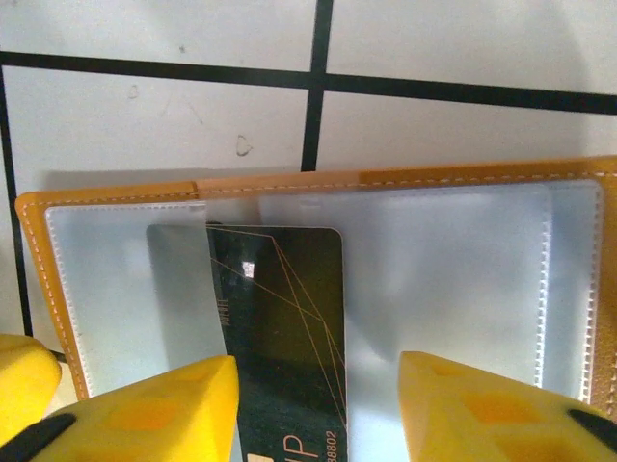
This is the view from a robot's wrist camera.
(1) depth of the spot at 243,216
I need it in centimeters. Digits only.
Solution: 9.5
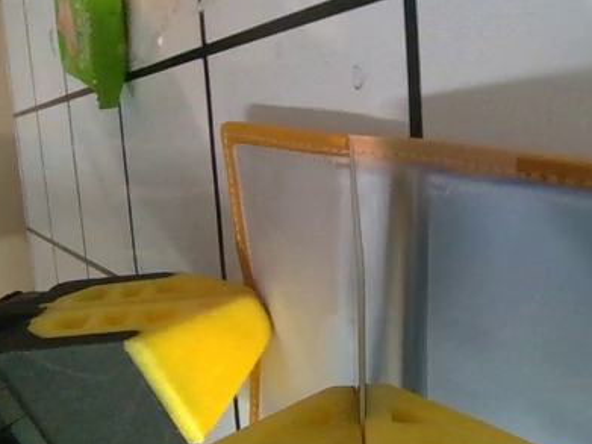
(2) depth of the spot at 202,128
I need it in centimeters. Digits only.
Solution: 21.1
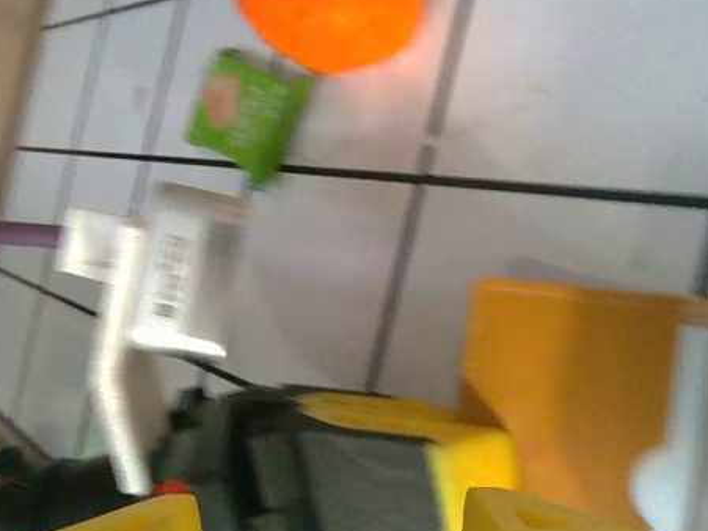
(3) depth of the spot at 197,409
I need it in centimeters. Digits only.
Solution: 19.6
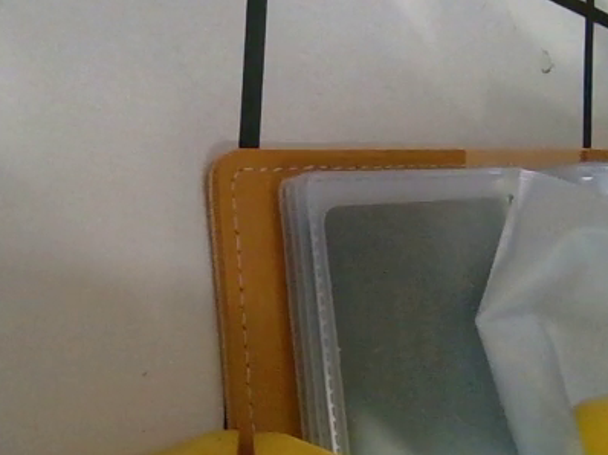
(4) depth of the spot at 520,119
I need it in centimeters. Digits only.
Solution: 14.3
